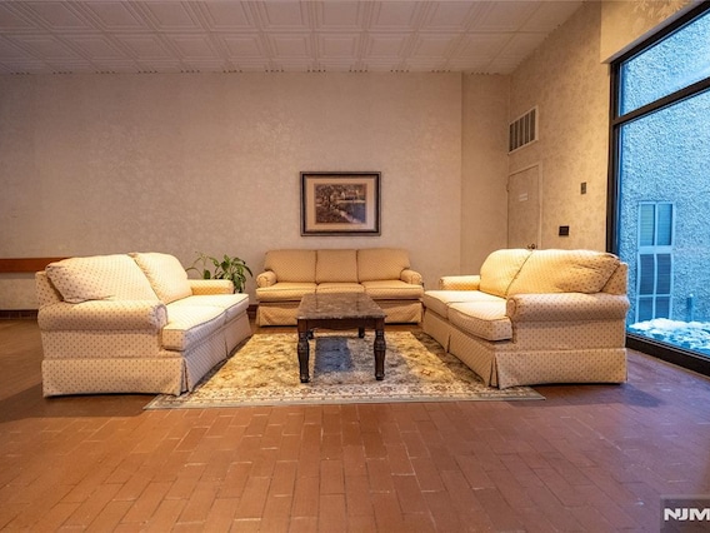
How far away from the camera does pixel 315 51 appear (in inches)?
193

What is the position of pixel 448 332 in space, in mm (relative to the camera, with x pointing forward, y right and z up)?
(3469, 878, -623)

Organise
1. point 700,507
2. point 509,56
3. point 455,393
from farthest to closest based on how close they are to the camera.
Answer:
point 509,56 > point 455,393 > point 700,507

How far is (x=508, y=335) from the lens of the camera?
8.75 ft

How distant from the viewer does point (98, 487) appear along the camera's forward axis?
157 cm

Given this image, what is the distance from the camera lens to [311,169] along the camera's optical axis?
18.2 ft

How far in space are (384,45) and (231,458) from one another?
4993 mm

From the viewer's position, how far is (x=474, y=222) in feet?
19.1

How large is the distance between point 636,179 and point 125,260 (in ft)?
16.2

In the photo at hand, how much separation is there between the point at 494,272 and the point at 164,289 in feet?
10.8

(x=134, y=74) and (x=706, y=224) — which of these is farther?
(x=134, y=74)

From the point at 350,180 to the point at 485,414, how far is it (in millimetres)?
4104

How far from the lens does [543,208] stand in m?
4.81

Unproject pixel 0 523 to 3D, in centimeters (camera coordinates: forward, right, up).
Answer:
(135, -138, -100)

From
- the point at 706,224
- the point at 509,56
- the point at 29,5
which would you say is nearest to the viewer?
the point at 706,224

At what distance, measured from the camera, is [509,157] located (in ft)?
18.8

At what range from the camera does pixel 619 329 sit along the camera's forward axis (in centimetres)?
275

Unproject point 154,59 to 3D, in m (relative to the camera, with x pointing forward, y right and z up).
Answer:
(4.93, -2.81, 2.89)

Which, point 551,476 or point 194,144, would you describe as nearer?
point 551,476

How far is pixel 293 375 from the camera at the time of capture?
2.91 meters

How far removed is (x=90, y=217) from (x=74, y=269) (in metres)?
3.54

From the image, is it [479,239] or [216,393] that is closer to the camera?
[216,393]

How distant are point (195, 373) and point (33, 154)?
5107mm
